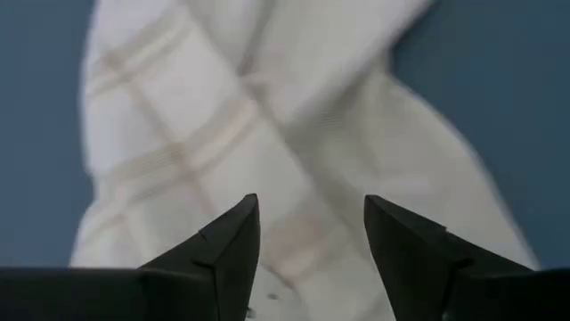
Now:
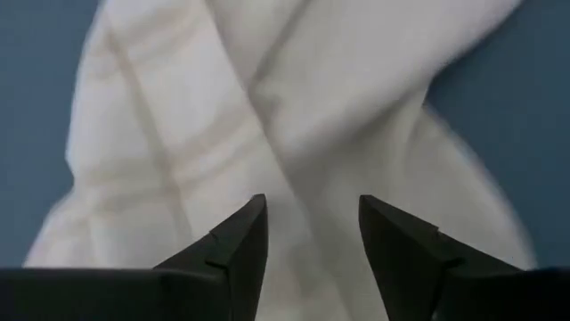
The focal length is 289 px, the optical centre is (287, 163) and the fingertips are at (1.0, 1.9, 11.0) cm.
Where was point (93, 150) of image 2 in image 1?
[112, 153]
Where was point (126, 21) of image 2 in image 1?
[120, 37]
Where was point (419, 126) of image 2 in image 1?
[388, 90]
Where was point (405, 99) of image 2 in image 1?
[371, 69]
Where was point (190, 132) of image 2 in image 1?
[196, 125]
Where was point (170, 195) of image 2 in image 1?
[189, 180]
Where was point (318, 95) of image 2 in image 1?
[296, 77]
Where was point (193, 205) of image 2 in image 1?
[212, 185]
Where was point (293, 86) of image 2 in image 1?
[276, 72]
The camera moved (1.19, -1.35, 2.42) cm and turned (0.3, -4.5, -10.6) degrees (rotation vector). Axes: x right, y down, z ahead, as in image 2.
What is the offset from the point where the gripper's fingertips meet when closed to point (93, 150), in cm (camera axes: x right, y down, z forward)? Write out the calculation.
Match in image 1: (112, 153)
Lens distortion: small
Corrected for the turn = (112, 153) rotated by (-0.3, 4.5, 10.6) degrees = (146, 126)
Disparity in x = 146 - 93 = 53 px
Pixels from centre = 146 - 287 = -141 px
Depth = (focal length * move right - pixels from centre * move ahead) / disparity = (289 * 1.19 - (-141) * 2.42) / 53 = (343.91 - (-341.22)) / 53 = 685.13 / 53 = 12.9 cm
Right of the camera = (x - centre x) * depth / focal length = (93 - 287) * 12.9 / 289 = -8.7 cm
Down from the camera = (y - centre y) * depth / focal length = (150 - 163) * 12.9 / 289 = -0.6 cm
From the fingertips = (right, down, depth) - fingertips = (-8.7, -0.6, 12.9) - (1.0, 1.9, 11.0) = (-9.7, -2.5, 1.9) cm
Between the fingers? no
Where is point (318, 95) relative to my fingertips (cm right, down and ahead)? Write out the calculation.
Match in image 1: (296, 77)
Lens distortion: small
Corrected for the turn = (296, 77) rotated by (-0.3, 4.5, 10.6) degrees = (334, 83)
Disparity in x = 334 - 318 = 16 px
Pixels from centre = 334 - 287 = 47 px
Depth = (focal length * move right - pixels from centre * move ahead) / disparity = (289 * 1.19 - 47 * 2.42) / 16 = (343.91 - 113.74) / 16 = 230.17 / 16 = 14.4 cm
Right of the camera = (x - centre x) * depth / focal length = (318 - 287) * 14.4 / 289 = 1.5 cm
Down from the camera = (y - centre y) * depth / focal length = (95 - 163) * 14.4 / 289 = -3.4 cm
From the fingertips = (right, down, depth) - fingertips = (1.5, -3.4, 14.4) - (1.0, 1.9, 11.0) = (0.5, -5.3, 3.4) cm
Between the fingers? no
